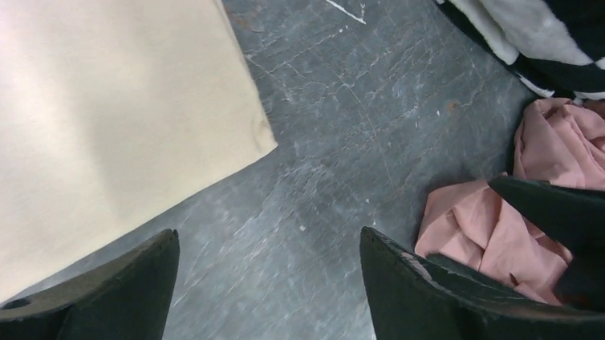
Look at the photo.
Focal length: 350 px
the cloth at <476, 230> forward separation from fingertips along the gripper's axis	12.0cm
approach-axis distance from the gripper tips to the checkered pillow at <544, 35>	21.1cm
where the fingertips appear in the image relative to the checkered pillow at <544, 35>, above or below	below
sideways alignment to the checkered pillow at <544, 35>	23.7cm to the right
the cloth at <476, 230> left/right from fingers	21.9cm to the right
